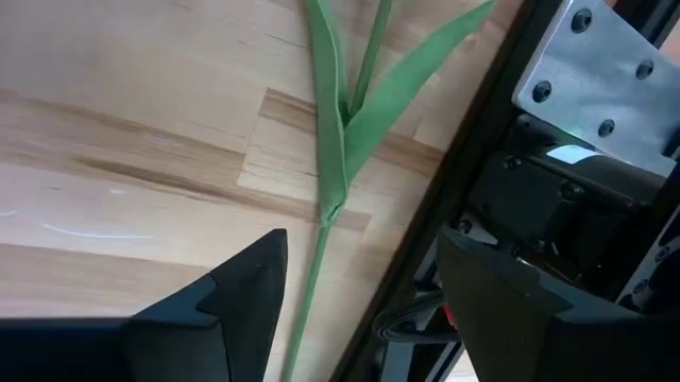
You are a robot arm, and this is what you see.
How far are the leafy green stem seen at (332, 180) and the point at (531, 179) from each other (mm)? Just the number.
81

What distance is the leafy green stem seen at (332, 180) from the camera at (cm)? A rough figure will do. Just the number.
15

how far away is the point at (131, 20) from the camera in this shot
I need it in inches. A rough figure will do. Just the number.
4

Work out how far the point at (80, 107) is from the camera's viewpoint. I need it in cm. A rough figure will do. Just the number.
12

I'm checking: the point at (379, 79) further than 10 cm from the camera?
Yes.

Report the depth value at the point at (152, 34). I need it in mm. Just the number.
116

